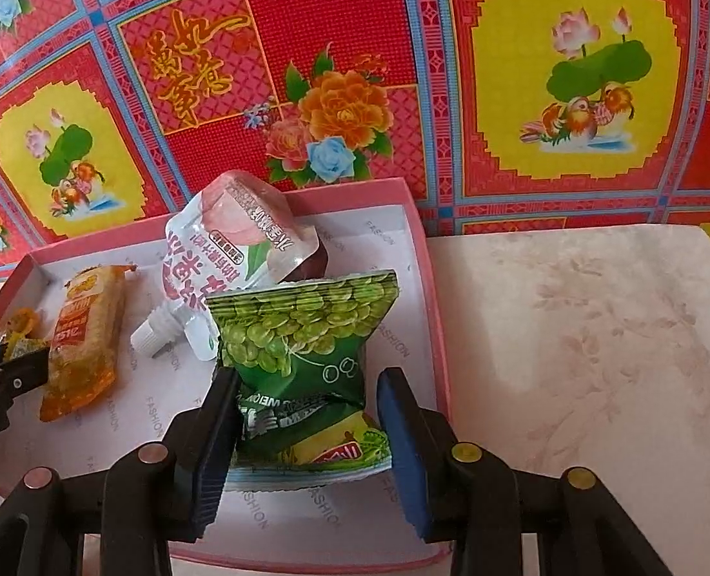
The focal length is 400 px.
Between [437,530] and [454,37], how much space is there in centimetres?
16.9

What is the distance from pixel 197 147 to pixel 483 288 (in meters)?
0.157

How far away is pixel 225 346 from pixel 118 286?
0.410 feet

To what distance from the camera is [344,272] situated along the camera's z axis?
0.639ft

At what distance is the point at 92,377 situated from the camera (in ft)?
0.518

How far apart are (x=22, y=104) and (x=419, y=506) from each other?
26.5 centimetres

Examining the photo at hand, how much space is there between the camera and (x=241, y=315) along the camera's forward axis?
0.113m

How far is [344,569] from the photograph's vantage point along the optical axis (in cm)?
9.0

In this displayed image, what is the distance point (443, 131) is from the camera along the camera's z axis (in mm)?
172

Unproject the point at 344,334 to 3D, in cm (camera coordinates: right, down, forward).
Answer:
(-0.3, 1.3, 11.5)

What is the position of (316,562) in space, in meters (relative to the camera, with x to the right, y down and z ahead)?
(-0.010, 0.090, 0.107)

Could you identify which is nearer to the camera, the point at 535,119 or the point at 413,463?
the point at 413,463

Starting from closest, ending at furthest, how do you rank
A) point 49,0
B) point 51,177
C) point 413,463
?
point 413,463
point 49,0
point 51,177

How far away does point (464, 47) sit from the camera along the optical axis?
0.461 ft

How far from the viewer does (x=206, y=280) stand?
0.164 m

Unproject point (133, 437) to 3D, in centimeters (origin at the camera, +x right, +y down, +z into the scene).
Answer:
(-9.6, 6.8, 14.6)

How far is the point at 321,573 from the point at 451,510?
51 millimetres

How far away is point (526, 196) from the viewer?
0.194 metres

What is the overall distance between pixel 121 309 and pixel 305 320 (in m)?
0.143

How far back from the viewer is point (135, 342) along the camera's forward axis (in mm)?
169

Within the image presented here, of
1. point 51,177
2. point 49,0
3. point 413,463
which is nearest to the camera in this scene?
point 413,463

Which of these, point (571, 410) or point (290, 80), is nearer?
point (571, 410)

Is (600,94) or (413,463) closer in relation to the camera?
(413,463)
